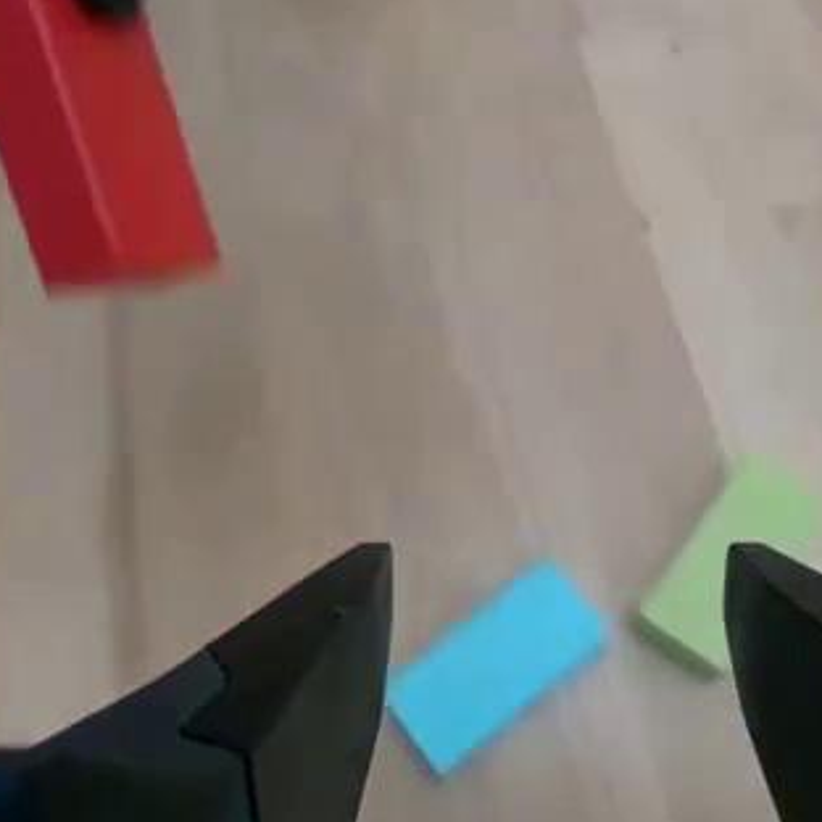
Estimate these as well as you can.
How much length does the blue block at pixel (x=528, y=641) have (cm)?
I make the blue block at pixel (x=528, y=641) about 5.9 cm.
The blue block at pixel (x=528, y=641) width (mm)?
28 mm
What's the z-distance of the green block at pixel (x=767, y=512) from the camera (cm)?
The camera is 25.1 cm from the green block at pixel (x=767, y=512).
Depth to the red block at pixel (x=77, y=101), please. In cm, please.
The camera is 12.3 cm from the red block at pixel (x=77, y=101).
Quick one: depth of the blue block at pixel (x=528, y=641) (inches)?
It's roughly 9.3 in from the lens.
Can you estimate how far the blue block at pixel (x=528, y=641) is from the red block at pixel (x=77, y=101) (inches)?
They're about 6.7 in apart.
